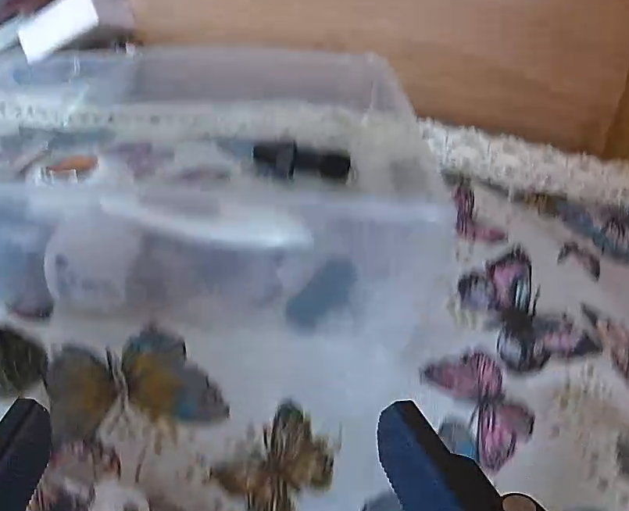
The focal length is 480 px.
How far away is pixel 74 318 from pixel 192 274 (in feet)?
0.21

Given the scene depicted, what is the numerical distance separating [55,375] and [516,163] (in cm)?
31.4

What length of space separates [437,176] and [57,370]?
16.8cm

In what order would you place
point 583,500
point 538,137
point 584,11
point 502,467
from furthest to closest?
point 538,137 > point 584,11 > point 502,467 > point 583,500

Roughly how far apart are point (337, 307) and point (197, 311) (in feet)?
0.19

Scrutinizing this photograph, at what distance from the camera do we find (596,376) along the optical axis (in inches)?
7.88

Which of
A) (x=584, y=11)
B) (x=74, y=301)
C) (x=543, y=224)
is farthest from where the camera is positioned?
(x=584, y=11)

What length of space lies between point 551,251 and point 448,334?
102 mm

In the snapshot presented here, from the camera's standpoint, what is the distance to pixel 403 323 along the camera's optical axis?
0.646 feet

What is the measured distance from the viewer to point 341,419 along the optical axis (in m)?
0.18

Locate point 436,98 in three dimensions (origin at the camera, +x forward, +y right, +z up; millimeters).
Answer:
(389, 108, 132)

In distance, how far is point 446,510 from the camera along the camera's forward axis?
7.6 centimetres

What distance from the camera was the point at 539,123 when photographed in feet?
1.26

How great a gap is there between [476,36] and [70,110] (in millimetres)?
319

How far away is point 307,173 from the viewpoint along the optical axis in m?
0.29

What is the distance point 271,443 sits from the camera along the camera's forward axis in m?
0.17

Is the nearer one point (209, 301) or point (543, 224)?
point (209, 301)

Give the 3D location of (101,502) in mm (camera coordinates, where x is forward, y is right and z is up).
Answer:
(137, -69, -85)

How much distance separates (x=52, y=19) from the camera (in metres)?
0.30

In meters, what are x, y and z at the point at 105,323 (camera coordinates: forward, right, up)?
(0.196, -0.091, -0.029)

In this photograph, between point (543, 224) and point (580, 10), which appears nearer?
point (543, 224)

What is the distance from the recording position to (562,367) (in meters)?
0.20

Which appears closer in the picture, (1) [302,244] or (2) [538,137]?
(1) [302,244]
